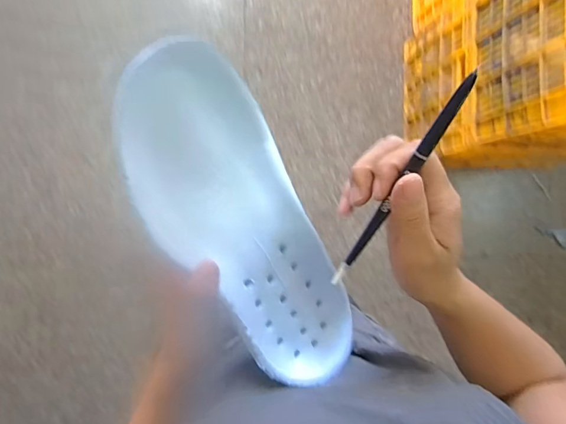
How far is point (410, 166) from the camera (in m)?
0.247
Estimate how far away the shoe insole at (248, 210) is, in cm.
33.7
